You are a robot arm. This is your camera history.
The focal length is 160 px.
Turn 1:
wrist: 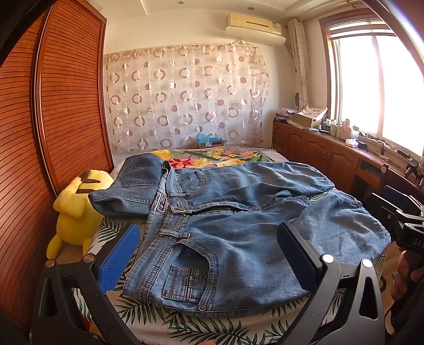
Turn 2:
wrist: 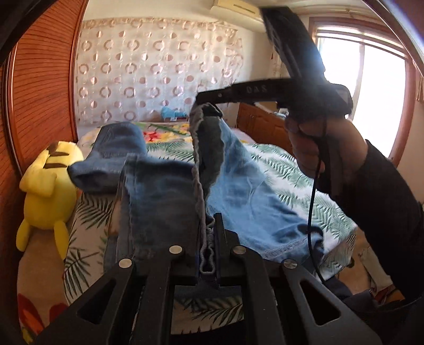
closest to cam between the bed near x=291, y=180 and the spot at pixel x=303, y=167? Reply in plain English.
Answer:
The spot at pixel x=303, y=167, by the look of it.
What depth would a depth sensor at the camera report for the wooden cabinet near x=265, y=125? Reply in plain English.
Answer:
Around 178.2 centimetres.
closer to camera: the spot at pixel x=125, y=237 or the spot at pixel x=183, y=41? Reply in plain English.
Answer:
The spot at pixel x=125, y=237 sits closer.
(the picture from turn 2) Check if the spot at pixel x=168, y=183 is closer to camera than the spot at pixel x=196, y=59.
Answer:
yes
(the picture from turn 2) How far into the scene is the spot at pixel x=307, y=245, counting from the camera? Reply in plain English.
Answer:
I'd estimate 18.8 centimetres.
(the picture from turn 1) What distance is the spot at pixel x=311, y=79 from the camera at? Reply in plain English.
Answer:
Around 152.0 centimetres.
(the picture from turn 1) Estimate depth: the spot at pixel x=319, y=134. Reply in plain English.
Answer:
Looks like 134.0 centimetres.
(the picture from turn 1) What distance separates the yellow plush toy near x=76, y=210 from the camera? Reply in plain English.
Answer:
That's 40.0 centimetres.
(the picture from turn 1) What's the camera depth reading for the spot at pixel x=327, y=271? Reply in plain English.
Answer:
Somewhere near 5.1 centimetres.
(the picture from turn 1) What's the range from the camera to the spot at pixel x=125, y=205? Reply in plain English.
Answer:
28.9 centimetres.
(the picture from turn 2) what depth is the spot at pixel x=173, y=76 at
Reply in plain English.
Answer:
It's roughly 167.0 centimetres from the lens.
